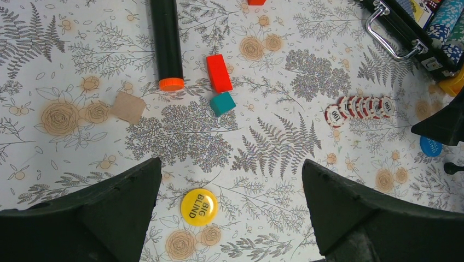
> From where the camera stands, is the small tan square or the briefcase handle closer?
the small tan square
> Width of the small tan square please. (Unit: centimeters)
~3.4cm
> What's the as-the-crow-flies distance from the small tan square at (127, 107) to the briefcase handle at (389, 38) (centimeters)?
~49.1cm
